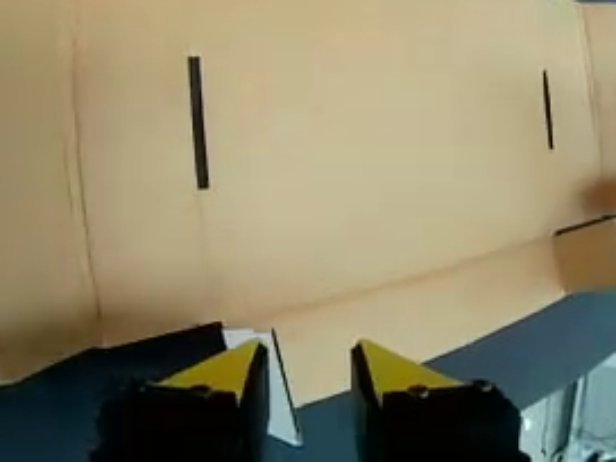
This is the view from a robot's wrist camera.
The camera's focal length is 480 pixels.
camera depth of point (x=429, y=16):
18.8 centimeters
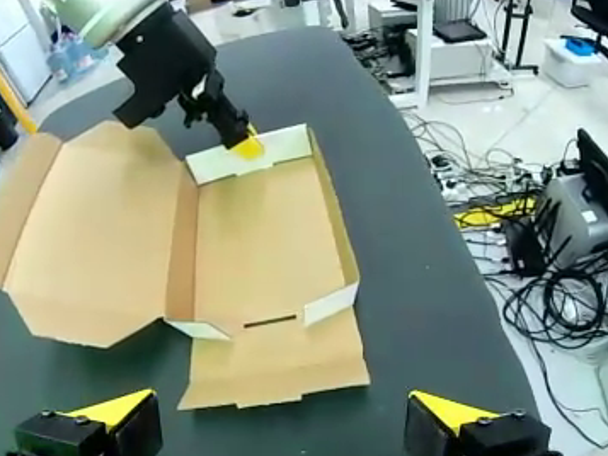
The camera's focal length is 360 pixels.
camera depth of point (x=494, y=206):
120.9 centimeters
